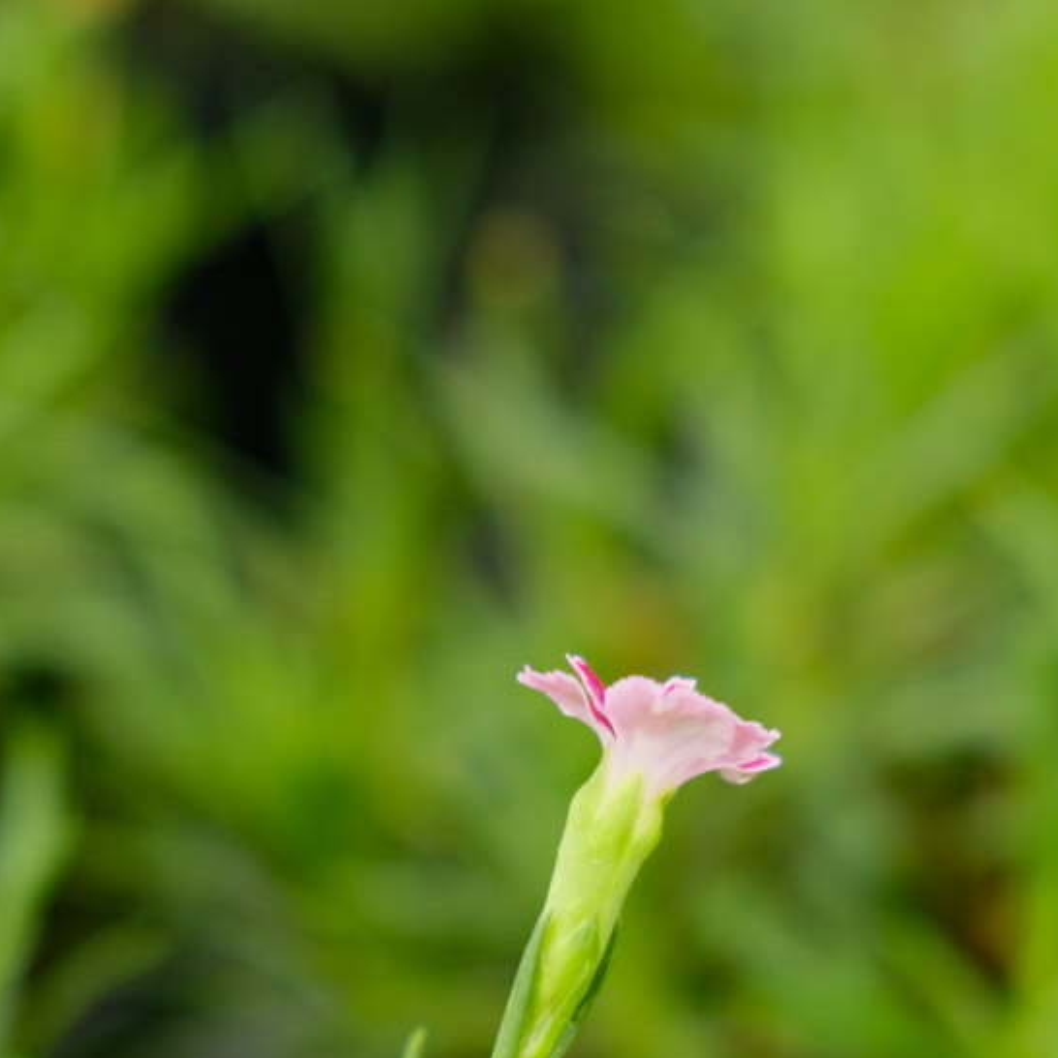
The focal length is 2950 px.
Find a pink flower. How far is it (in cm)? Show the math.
Pixel: (657, 727)
Opposite edges: (518, 679), (776, 768)
Size in pixels = √((776 - 518)² + (768 - 679)²) = 273 px
Physical size ≈ 1.9 cm
Depth = focal length × physical size / size in pixels = 2950 × 1.9 / 273 = 20.5 cm
